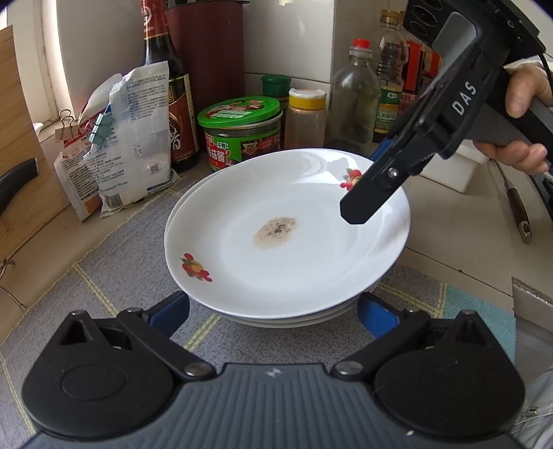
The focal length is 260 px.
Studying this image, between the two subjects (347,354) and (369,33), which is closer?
(347,354)

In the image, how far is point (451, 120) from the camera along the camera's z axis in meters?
0.080

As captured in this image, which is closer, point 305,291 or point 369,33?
point 305,291

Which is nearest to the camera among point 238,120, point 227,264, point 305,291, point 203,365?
point 203,365

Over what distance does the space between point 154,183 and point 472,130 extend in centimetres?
31.6

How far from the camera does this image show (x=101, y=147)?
229 mm

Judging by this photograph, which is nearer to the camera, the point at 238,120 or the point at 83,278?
the point at 83,278

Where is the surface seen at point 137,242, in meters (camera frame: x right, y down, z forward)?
(-0.140, 0.011, 0.239)

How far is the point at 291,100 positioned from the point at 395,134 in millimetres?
155

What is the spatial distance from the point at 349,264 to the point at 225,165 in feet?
0.683

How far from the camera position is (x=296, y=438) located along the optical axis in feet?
0.124

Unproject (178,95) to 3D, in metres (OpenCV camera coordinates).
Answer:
(-0.114, -0.165, 0.264)

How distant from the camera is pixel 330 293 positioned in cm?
14.2

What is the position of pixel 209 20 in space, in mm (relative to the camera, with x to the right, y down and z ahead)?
(-83, -277, 244)

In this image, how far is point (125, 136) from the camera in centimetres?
24.0

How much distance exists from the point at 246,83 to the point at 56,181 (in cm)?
32.9

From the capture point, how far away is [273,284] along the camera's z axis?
158 millimetres

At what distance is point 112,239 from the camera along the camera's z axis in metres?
0.240

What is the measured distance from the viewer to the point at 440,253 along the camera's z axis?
229 millimetres

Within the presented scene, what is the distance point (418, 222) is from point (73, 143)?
42.8 cm

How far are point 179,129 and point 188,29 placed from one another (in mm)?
140

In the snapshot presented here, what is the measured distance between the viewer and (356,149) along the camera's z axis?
0.336m

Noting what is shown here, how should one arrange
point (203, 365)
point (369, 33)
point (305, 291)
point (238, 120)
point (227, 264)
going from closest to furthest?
point (203, 365) → point (305, 291) → point (227, 264) → point (238, 120) → point (369, 33)
